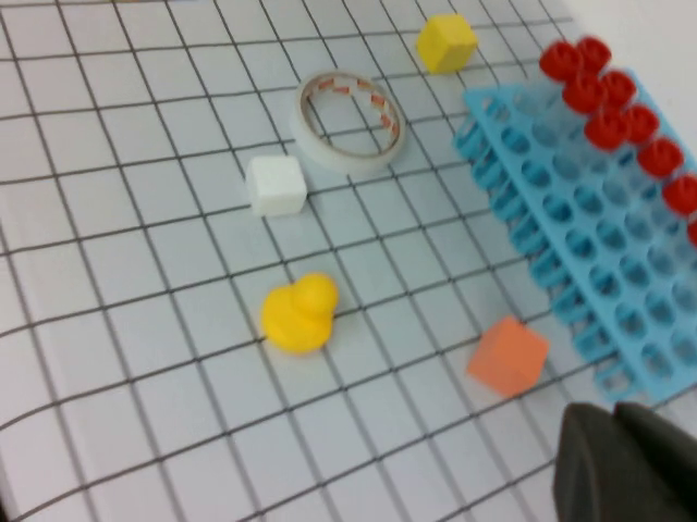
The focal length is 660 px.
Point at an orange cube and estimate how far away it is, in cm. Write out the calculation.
Position in the image: (508, 355)
Edges: (489, 389), (530, 328)
Apparent size = √((530 − 489)² + (389 − 328)²) = 73 px
Actual size ≈ 5.0 cm
Depth = focal length × actual size ÷ apparent size = 660 × 5.0 ÷ 73 = 45.2 cm
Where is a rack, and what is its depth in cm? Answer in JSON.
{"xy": [609, 262], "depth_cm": 48.1}
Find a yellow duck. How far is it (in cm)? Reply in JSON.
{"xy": [297, 315], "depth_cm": 40.9}
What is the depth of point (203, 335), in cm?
41.0
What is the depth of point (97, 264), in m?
0.412
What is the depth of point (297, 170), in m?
0.462
